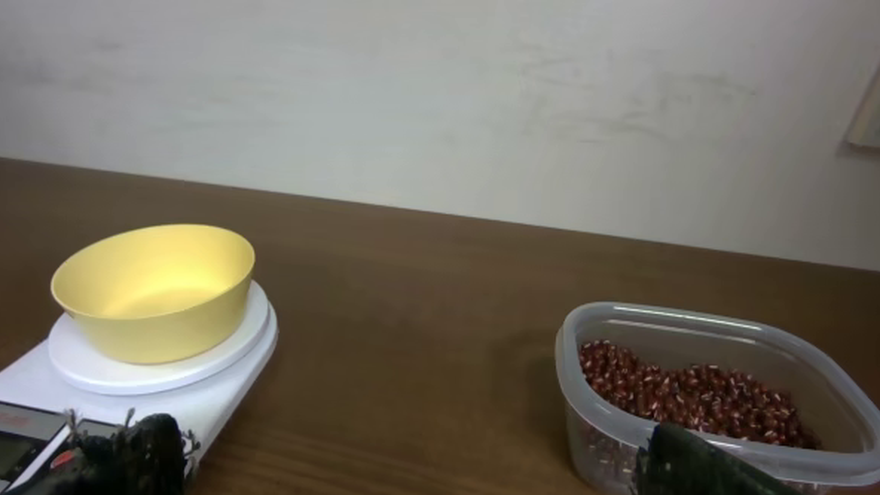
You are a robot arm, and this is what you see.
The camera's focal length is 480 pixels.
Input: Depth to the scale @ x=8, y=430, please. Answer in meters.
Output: 0.272
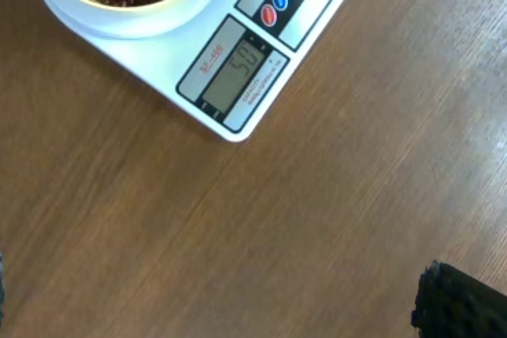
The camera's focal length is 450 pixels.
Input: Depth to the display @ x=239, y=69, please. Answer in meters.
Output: 0.319
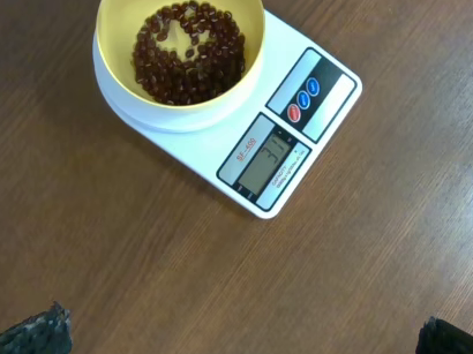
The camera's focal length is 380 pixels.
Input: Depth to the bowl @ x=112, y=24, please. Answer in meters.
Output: 0.275
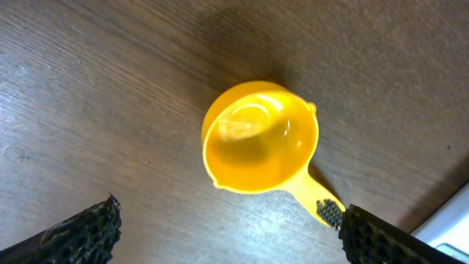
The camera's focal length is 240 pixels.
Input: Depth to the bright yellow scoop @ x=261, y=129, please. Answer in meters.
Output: 0.156
